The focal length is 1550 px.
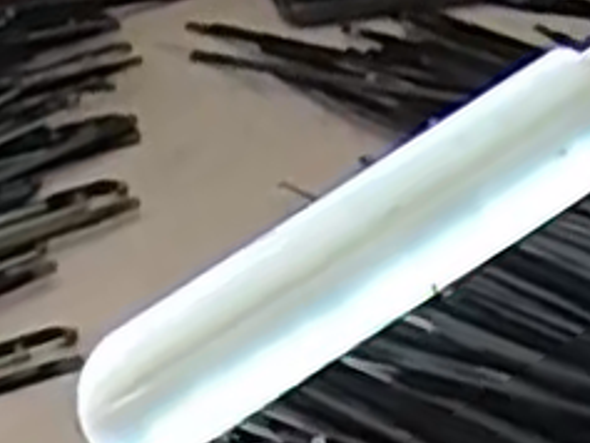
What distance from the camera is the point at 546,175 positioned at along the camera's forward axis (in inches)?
7.95

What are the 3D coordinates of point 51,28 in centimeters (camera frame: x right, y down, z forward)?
(-9.4, -7.5, 59.2)

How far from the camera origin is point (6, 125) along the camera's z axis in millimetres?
540

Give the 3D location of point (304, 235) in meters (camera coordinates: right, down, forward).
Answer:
(0.001, 0.002, 0.204)

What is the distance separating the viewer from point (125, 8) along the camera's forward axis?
0.619 meters

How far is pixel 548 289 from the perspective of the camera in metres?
0.465

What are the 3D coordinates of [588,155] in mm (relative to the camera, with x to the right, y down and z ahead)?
(38, -9, 203)

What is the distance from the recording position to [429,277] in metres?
0.200

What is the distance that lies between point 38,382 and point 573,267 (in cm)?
16.5

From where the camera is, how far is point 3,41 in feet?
1.887

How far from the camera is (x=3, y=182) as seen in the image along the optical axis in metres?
0.525

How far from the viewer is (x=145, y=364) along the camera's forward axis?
0.646 feet

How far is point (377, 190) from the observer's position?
0.205 m
